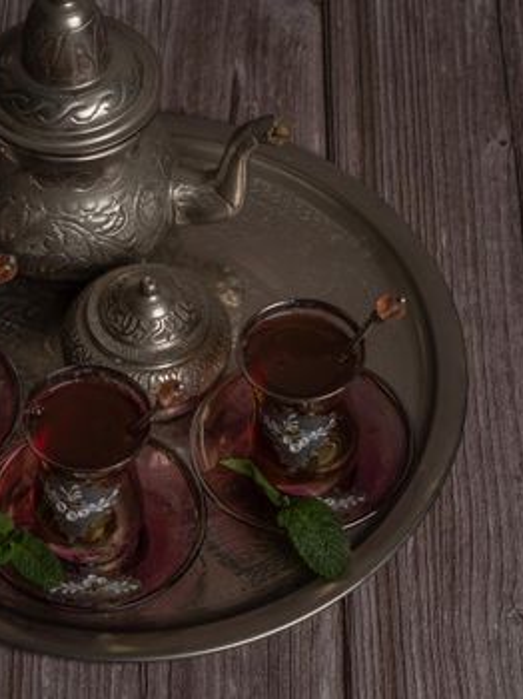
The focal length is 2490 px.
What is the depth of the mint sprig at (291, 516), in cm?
120.4
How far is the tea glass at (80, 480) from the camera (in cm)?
118.2
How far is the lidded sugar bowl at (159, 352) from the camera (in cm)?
124.8
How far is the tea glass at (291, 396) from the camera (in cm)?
121.6
